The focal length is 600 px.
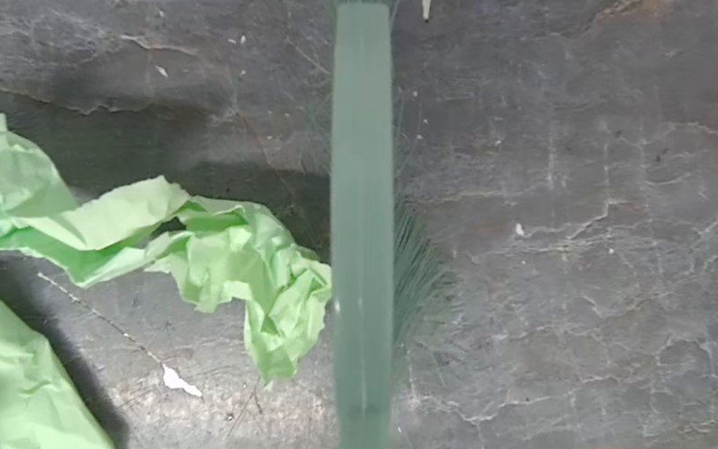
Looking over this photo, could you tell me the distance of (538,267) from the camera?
0.222 metres

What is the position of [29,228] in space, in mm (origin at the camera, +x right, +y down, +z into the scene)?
(-95, 1, 172)

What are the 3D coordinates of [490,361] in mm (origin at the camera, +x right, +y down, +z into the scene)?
(50, 48, 227)

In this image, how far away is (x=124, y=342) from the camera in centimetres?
21.0

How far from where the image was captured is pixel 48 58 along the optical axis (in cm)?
18.9

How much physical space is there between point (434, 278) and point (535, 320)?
4.3 cm

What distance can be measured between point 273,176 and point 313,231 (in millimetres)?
23

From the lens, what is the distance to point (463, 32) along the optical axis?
0.664 feet

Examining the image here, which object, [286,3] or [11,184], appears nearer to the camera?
[11,184]

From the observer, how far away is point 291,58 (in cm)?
19.7

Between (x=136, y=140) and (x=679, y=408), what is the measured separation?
0.228 metres

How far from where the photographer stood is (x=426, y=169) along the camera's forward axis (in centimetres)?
21.0

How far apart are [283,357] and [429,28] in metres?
0.115

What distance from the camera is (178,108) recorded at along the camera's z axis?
0.644 feet

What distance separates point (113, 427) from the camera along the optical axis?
0.216 m

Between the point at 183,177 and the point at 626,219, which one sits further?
the point at 626,219

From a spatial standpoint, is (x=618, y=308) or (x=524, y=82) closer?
(x=524, y=82)

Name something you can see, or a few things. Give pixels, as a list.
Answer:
- brush [361, 193]
